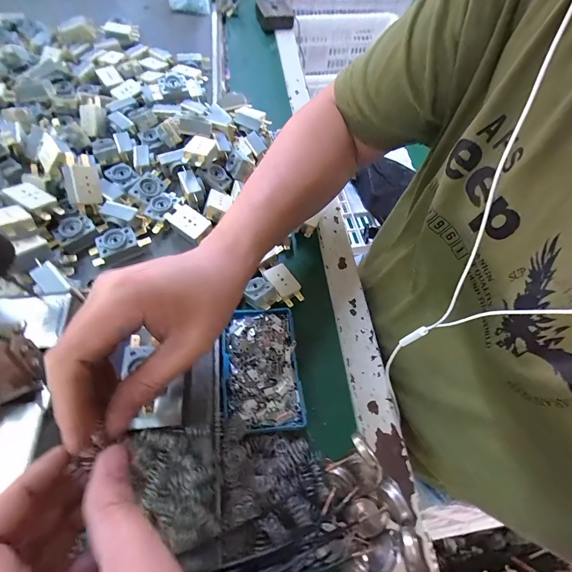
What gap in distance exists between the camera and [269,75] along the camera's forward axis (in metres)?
0.656

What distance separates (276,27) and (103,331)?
0.773 m

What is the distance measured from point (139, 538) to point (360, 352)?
0.249m

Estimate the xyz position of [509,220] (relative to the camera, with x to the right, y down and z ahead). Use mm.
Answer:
(151, -44, 214)

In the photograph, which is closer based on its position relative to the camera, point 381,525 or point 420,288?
point 381,525

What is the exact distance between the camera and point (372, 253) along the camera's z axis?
1.408 feet

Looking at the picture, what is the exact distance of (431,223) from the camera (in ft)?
0.891

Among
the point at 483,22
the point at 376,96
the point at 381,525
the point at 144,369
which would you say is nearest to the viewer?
the point at 144,369

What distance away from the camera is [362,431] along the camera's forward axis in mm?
293

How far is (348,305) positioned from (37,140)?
0.384m

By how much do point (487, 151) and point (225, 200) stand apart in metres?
0.251

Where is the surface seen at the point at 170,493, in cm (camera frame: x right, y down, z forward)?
(-8.3, 15.0, 22.8)

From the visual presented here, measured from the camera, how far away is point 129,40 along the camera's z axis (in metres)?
0.510

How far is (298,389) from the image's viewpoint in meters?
0.290

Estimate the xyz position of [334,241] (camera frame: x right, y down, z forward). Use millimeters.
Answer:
(61, -56, 399)

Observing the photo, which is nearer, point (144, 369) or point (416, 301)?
point (144, 369)

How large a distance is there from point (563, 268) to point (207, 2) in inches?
31.40

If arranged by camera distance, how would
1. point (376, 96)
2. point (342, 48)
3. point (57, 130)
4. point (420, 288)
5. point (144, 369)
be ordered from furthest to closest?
point (342, 48), point (57, 130), point (420, 288), point (376, 96), point (144, 369)

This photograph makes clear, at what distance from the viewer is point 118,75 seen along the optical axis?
43.0 centimetres

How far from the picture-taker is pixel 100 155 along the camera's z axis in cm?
36.3

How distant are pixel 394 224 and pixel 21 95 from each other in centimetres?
48.5

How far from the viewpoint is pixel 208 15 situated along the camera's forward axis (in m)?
0.662

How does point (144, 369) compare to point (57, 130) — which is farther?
point (57, 130)
